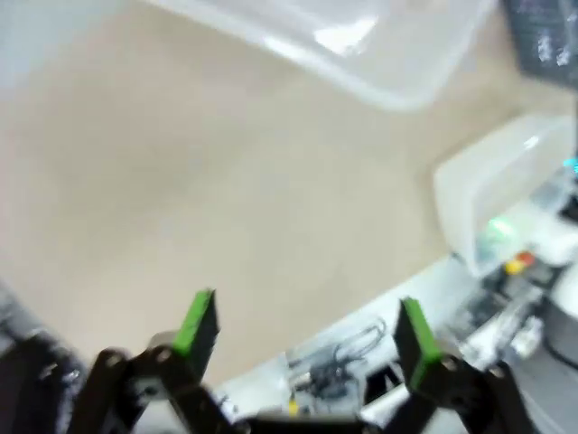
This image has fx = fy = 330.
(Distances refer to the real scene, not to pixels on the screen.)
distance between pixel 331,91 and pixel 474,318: 100.0 cm
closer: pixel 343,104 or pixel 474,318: pixel 343,104
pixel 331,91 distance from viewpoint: 38.5 cm
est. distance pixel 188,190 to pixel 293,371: 57.0 cm
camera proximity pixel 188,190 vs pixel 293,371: pixel 188,190
